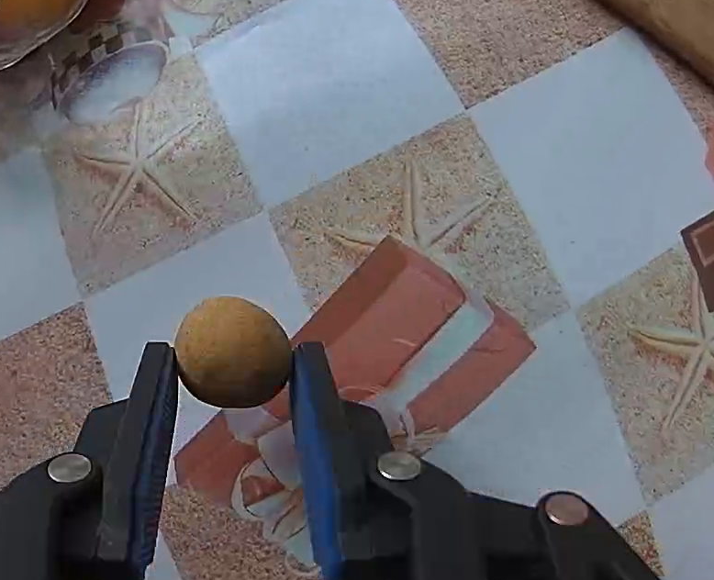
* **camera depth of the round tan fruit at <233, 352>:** 11 centimeters
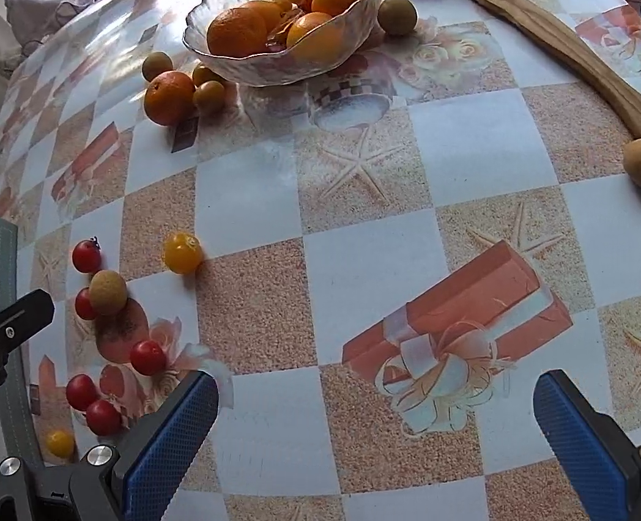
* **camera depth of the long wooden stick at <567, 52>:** 16 centimeters
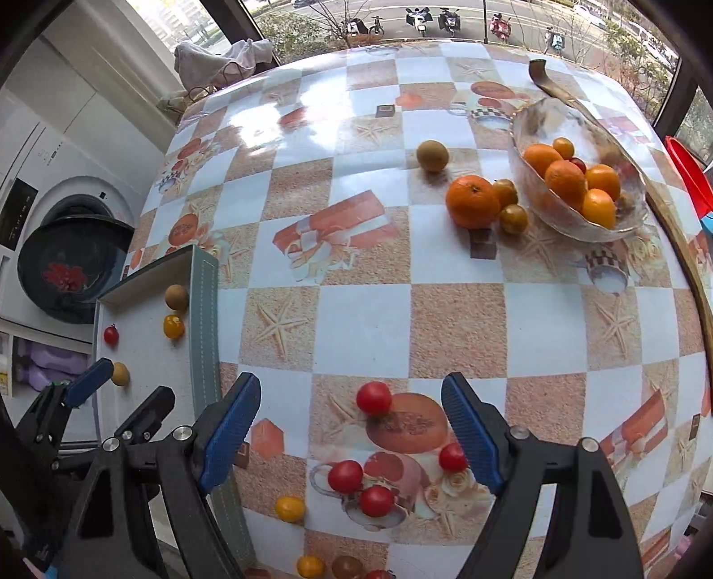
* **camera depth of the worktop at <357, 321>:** 19 centimeters
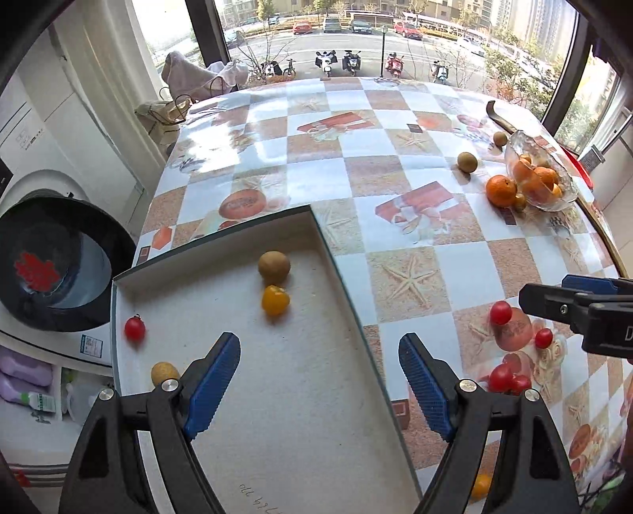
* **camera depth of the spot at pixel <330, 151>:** 27 centimeters
